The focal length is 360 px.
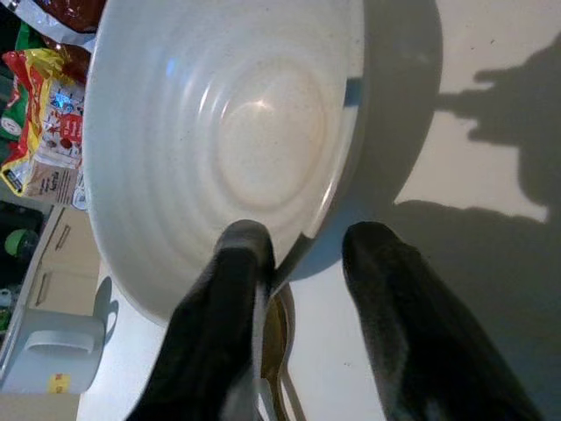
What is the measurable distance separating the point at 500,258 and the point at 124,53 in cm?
18.5

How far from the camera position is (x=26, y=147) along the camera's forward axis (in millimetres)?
325

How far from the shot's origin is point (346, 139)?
0.328ft

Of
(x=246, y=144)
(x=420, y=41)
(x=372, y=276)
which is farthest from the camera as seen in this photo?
(x=246, y=144)

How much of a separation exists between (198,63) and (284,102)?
0.191 ft

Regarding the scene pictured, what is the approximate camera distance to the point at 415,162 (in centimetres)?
11.3

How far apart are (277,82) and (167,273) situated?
0.103 m

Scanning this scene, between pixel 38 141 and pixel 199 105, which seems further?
pixel 38 141

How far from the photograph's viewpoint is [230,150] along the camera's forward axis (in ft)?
0.586

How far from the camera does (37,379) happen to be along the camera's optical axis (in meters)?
0.339

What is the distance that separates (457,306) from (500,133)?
0.176 feet

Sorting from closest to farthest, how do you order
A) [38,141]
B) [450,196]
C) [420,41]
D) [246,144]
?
1. [450,196]
2. [420,41]
3. [246,144]
4. [38,141]

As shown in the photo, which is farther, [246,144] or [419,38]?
[246,144]

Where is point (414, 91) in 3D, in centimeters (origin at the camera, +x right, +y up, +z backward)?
(4.6, 3.9, -12.1)

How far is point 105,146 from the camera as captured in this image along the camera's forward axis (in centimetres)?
18.8

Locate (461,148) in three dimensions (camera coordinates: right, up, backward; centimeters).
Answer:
(5.2, 1.7, -10.3)

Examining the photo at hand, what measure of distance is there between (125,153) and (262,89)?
0.084m

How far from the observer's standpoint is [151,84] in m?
0.188

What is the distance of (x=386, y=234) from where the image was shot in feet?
0.311

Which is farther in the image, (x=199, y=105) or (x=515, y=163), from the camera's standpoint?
(x=199, y=105)

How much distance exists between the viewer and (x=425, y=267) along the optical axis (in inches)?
3.16

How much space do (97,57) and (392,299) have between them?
182 millimetres

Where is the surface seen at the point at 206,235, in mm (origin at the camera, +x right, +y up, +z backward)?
(-37, -15, -176)
